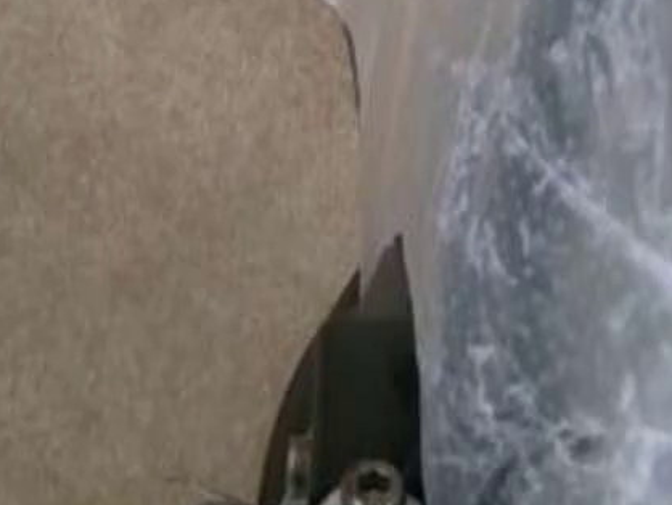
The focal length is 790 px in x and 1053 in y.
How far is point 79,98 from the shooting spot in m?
0.447

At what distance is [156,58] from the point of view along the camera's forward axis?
0.471m

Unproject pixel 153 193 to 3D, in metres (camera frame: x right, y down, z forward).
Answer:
(-0.100, -0.024, 0.436)

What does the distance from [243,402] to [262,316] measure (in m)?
0.040

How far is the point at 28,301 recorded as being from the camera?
394 millimetres

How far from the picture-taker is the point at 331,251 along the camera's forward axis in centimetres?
45.0

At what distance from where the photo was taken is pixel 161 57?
18.64 inches

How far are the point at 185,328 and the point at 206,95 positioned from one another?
11.6 centimetres

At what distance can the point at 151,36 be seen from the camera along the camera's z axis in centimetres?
47.7

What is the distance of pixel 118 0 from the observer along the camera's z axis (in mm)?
481

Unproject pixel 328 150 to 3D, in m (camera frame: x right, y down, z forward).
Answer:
(-0.004, -0.046, 0.478)

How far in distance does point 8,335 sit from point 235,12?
0.685ft

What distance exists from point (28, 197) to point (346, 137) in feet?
0.604

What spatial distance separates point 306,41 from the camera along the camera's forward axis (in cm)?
50.7
